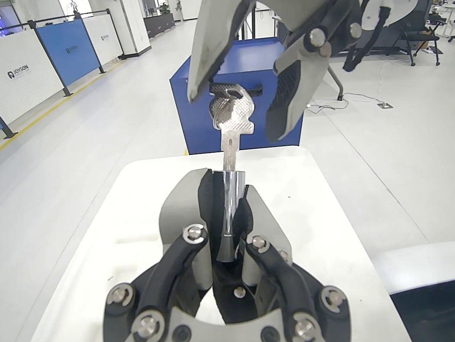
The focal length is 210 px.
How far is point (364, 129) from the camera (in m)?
1.856
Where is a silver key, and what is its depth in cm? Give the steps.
Position in the image: (232, 106)
Opposite edges: (231, 84), (231, 170)
Size in pixels = 170 - 84 = 86 px
True size ≈ 4.9 cm
Distance from the camera = focal length × true size / size in pixels = 210 × 4.9 / 86 = 12.0 cm
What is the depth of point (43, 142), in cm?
226.6
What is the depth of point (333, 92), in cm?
255.2
